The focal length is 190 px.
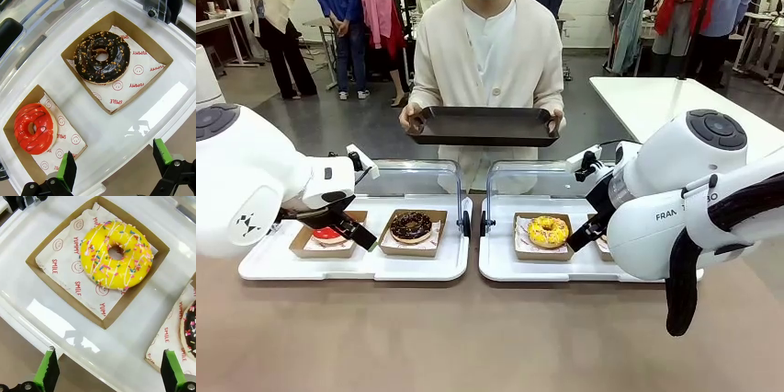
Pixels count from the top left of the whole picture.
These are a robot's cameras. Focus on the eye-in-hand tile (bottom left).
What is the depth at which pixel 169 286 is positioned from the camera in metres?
0.258

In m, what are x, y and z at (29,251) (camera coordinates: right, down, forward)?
(-0.095, -0.060, 0.248)

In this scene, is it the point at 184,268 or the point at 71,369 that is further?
the point at 184,268

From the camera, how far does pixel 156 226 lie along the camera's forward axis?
0.275 meters

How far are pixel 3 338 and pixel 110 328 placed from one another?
0.146 metres

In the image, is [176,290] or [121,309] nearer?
[121,309]

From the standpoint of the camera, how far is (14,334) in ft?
0.777

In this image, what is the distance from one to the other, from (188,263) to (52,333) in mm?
221

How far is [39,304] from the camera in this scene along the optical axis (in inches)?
9.35

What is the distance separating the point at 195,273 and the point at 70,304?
17.3 cm

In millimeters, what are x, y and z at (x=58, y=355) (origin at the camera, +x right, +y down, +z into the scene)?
(-47, 72, 213)

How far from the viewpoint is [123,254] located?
245 mm

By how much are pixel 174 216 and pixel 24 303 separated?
10.56 inches

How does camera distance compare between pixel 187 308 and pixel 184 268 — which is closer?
pixel 187 308

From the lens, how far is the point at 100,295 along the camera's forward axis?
0.813 ft

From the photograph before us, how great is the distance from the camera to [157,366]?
229mm

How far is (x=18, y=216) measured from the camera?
242 millimetres
